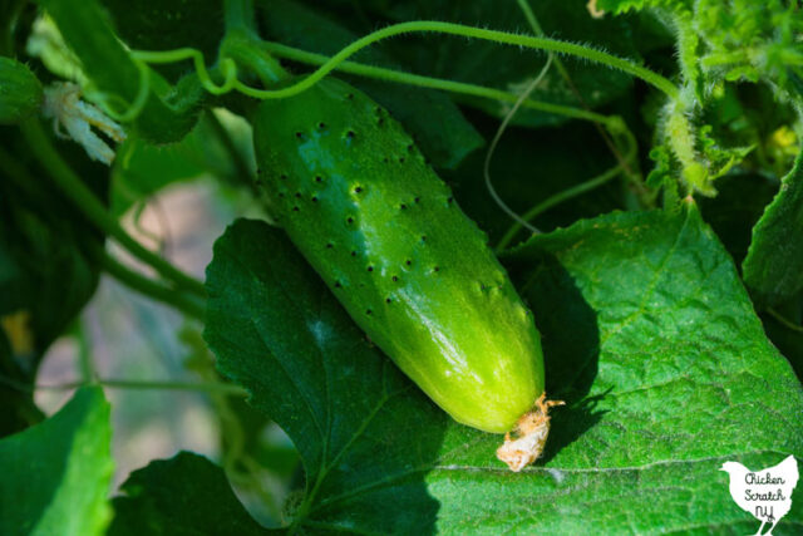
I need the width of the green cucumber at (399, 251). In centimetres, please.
about 4.3 centimetres
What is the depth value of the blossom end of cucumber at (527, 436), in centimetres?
about 37.2 centimetres
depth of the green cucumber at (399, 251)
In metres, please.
about 0.380 metres
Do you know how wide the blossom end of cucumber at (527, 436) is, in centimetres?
about 1.0 centimetres
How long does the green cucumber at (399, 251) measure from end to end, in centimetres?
about 11.2 centimetres
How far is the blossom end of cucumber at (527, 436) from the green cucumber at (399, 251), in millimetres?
about 62 millimetres
